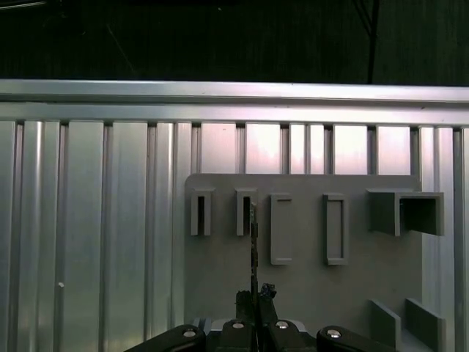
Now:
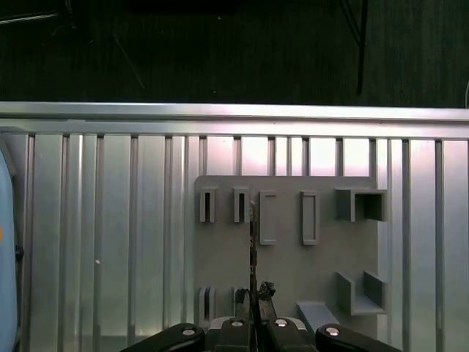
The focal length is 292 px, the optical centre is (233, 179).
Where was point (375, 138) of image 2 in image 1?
[418, 126]
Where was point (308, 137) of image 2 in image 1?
[332, 124]
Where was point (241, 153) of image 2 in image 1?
[246, 145]
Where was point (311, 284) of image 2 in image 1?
[336, 316]
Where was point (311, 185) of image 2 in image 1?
[336, 186]
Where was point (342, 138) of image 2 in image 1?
[376, 125]
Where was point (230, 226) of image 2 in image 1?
[231, 241]
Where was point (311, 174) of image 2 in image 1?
[336, 172]
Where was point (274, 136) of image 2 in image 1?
[288, 123]
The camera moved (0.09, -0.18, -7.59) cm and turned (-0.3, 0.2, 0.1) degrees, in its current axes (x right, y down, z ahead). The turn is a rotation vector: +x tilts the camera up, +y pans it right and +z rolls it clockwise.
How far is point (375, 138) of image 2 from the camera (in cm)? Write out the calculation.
Same point in image 1: (418, 126)
Lens distortion: small
Without the rotation = (418, 126) rotated by (0.3, -0.2, -0.1) degrees = (417, 124)
Parallax in x = 417 − 375 = 42 px
Pixels from centre = 417 − 233 = 184 px
Depth = (focal length × move right − pixels from centre × move ahead) ÷ parallax = (292 × 0.09 − 184 × (-7.59)) ÷ 42 = (26.28 − (-1396.56)) ÷ 42 = 1422.84 ÷ 42 = 33.9 cm
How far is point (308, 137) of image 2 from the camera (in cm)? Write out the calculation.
Same point in image 1: (332, 124)
Lens distortion: small
Without the rotation = (332, 124) rotated by (0.3, -0.2, -0.1) degrees = (331, 122)
Parallax in x = 331 − 308 = 23 px
Pixels from centre = 331 − 233 = 98 px
Depth = (focal length × move right − pixels from centre × move ahead) ÷ parallax = (292 × 0.09 − 98 × (-7.59)) ÷ 23 = (26.28 − (-743.82)) ÷ 23 = 770.1 ÷ 23 = 33.5 cm
